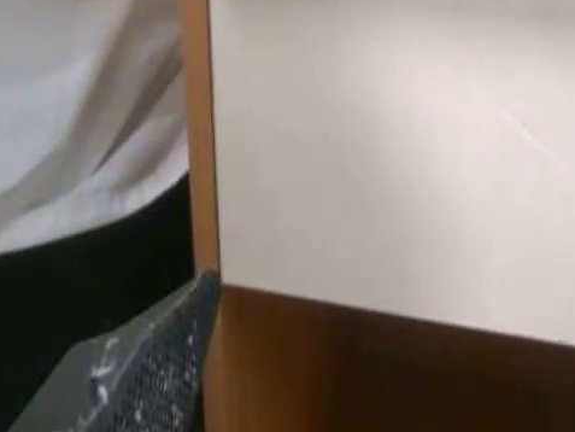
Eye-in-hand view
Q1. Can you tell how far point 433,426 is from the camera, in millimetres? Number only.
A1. 544

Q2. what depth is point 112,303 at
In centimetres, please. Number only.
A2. 41.7

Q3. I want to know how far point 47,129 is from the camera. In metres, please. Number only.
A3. 0.286

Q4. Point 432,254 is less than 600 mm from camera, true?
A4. Yes

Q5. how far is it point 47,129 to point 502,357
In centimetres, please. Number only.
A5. 46.7

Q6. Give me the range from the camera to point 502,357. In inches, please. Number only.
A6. 23.1

